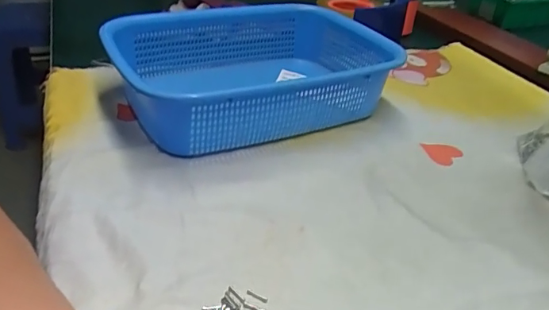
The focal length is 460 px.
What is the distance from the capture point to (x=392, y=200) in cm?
39.1

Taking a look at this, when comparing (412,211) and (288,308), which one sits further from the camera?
(412,211)

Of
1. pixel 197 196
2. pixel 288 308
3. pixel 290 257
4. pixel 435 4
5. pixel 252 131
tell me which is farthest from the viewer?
pixel 435 4

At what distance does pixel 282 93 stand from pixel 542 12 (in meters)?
0.671

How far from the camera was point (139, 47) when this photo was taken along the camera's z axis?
1.699 feet

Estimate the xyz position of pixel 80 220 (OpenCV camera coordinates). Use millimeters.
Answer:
(-142, 48, 337)

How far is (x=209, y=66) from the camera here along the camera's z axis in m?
0.578

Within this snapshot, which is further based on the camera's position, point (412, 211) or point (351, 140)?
point (351, 140)

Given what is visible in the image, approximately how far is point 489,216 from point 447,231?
50 millimetres

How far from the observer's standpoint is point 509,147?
19.13 inches

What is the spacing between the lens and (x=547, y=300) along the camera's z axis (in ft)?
1.019

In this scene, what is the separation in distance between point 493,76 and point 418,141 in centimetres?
22.9

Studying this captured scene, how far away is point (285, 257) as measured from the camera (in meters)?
0.331

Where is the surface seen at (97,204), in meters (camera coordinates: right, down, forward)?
(-0.136, 0.038, 0.353)

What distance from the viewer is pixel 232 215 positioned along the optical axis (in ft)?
1.188

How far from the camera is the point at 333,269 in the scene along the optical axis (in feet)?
1.064

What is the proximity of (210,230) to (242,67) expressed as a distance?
308 mm

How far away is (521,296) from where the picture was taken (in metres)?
0.310

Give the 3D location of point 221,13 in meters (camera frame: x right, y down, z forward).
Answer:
(-0.063, -0.170, 0.555)

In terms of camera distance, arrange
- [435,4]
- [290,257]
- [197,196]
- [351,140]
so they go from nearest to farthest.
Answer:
[290,257]
[197,196]
[351,140]
[435,4]

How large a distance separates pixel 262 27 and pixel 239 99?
230 mm

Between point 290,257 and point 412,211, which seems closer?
point 290,257

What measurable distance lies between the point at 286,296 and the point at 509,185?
255 millimetres
